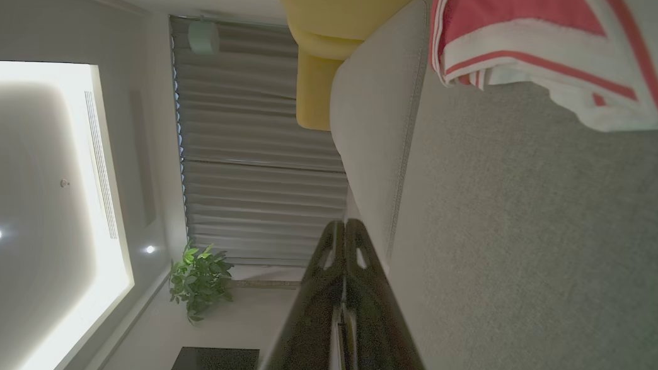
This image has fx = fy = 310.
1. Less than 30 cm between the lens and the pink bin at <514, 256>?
no pink bin in this image
